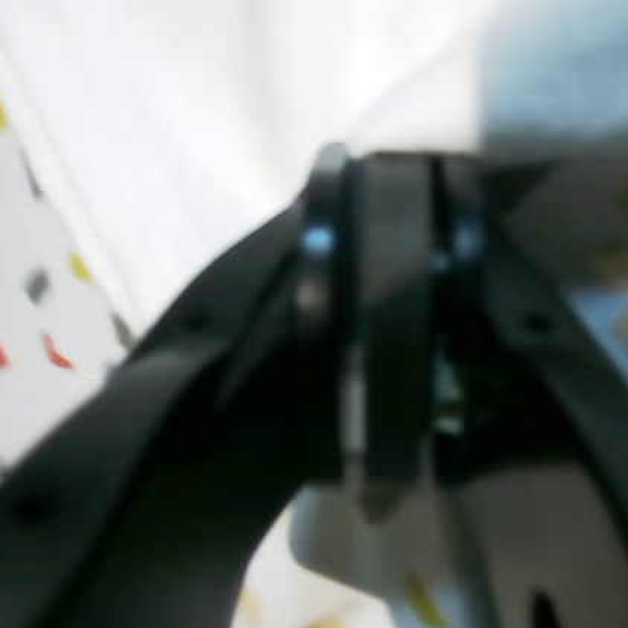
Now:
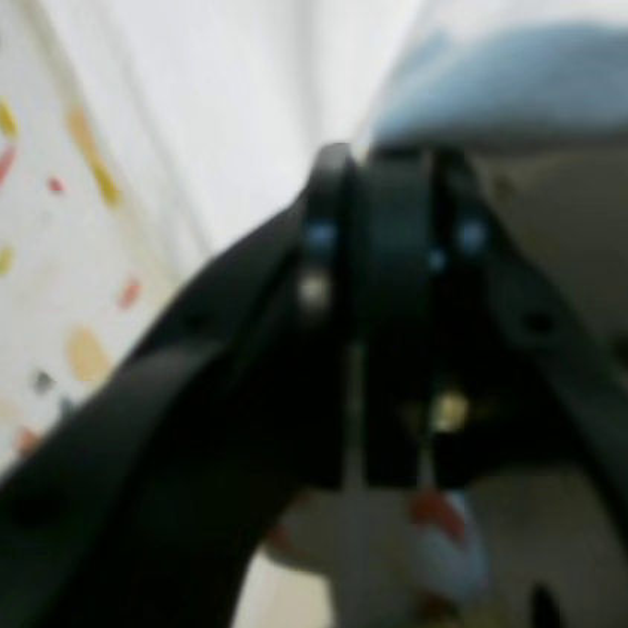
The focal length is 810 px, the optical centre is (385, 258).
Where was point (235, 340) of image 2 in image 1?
on the gripper
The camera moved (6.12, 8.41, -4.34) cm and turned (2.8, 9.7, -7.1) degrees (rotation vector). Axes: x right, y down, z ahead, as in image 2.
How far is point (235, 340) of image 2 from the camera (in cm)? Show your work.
Same point in image 1: it moves with the camera, so can't triangulate
Depth ≈ 8.4 cm
